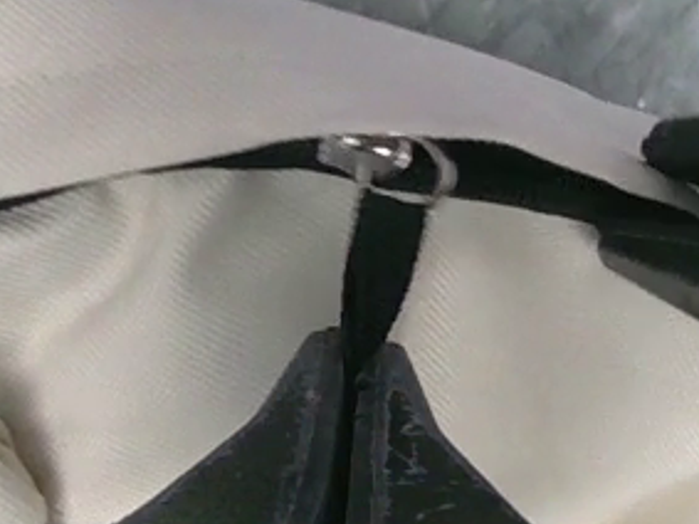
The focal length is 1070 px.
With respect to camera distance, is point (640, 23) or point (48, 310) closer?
point (48, 310)

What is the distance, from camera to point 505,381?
18.7cm

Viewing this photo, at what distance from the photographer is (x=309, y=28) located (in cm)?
15.8

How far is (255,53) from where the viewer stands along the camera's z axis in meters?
0.152

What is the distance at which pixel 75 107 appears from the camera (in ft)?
0.500

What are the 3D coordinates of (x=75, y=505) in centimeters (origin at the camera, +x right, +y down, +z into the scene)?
(-4.5, 4.0, 17.9)

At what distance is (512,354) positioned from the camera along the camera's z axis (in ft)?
0.609

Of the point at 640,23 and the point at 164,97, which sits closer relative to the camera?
the point at 164,97

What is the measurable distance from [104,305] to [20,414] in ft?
0.074

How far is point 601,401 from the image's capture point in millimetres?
191

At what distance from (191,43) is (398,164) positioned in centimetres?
3.4

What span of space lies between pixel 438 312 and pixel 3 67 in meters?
0.078

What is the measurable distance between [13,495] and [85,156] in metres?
0.055

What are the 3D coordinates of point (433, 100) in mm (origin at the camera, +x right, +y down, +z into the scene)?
(12, -23, 148)

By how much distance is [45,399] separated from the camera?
0.563ft

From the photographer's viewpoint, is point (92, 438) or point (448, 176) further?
point (92, 438)

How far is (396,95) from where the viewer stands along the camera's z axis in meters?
0.148

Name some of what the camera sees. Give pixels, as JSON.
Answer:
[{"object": "silver ring", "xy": [389, 161]}]
